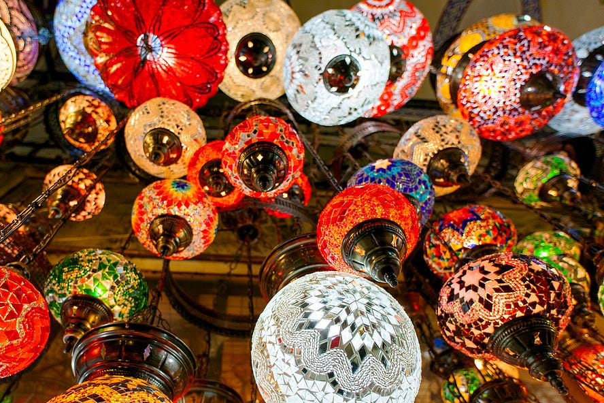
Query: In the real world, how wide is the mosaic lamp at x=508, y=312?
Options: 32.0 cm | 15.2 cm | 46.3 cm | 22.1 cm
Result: 15.2 cm
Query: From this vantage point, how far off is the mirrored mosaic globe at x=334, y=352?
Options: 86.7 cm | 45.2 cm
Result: 45.2 cm
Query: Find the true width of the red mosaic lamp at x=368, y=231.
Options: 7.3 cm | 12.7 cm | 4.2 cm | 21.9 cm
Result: 12.7 cm
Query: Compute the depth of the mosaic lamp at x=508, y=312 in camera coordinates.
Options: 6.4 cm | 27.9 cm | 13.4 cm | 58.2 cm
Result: 58.2 cm
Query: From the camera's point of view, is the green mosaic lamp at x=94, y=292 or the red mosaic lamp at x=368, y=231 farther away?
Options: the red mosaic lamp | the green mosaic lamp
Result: the green mosaic lamp
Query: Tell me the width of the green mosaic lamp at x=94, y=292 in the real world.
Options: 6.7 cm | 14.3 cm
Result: 14.3 cm
